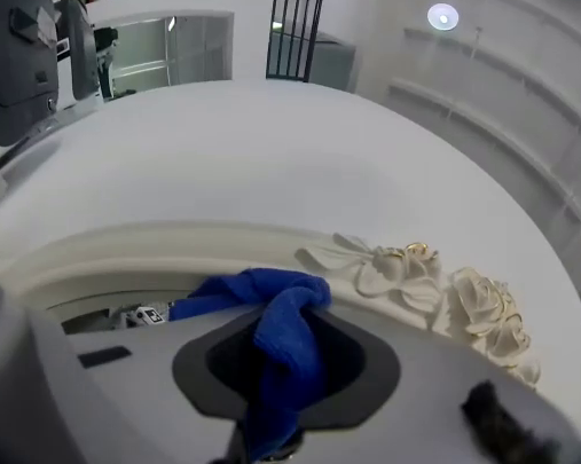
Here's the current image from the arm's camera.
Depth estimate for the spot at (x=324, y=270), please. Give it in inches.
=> 4.5
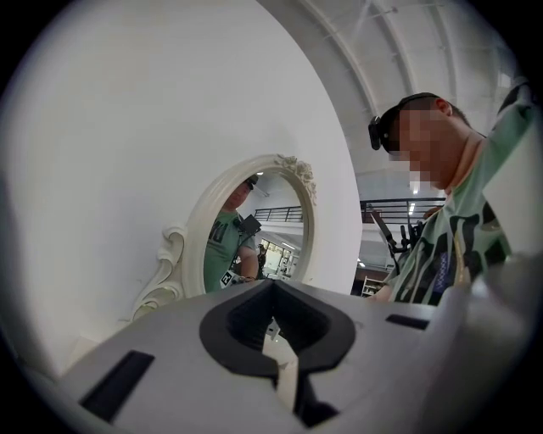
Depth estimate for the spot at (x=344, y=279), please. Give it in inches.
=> 43.6
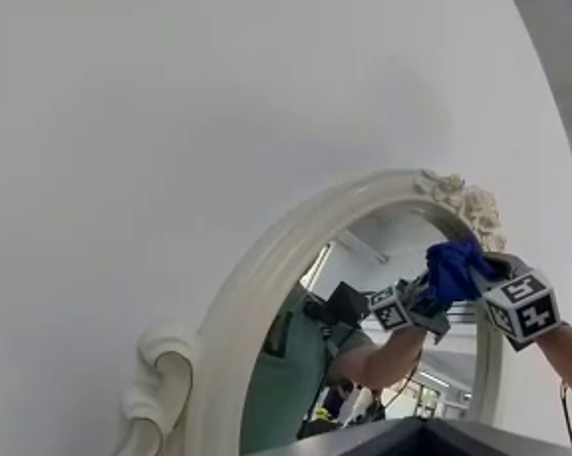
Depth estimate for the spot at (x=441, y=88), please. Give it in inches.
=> 22.4
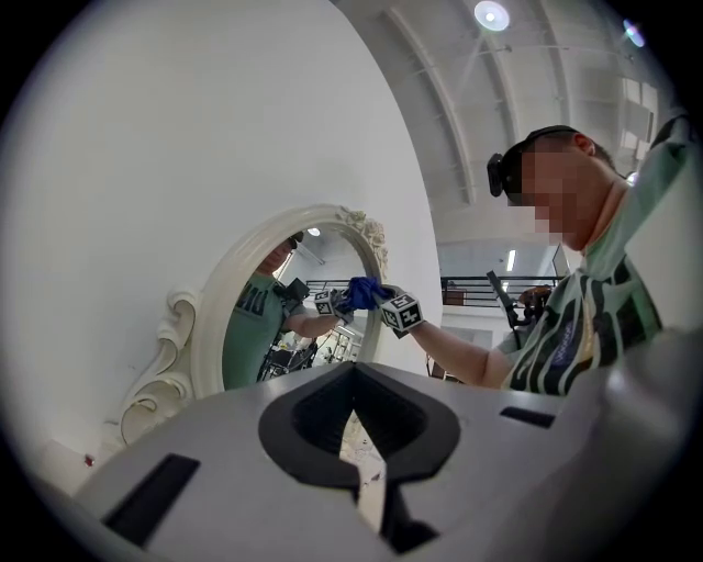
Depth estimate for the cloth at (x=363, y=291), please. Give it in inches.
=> 20.4
